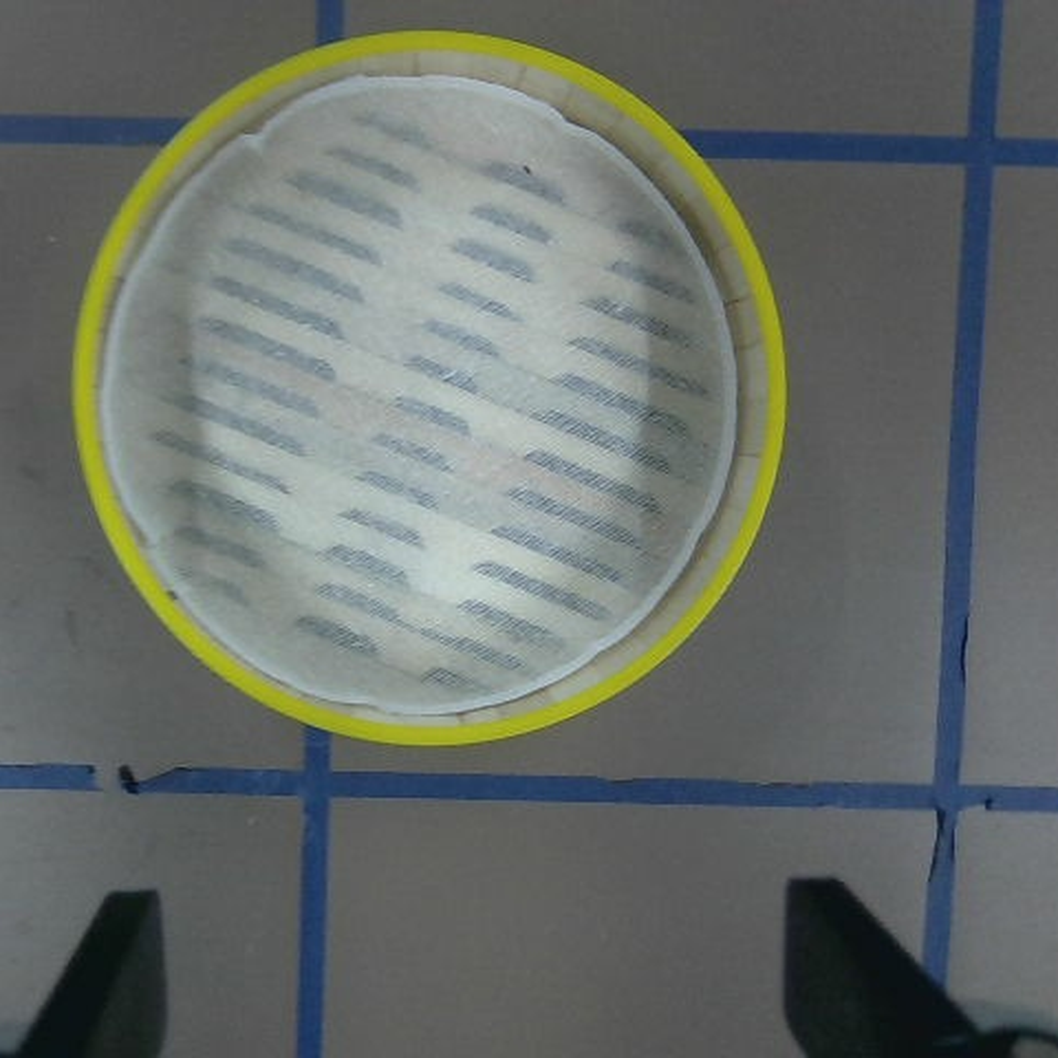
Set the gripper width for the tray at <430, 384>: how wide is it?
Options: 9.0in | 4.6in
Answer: 9.0in
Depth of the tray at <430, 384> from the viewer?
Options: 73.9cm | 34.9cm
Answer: 34.9cm
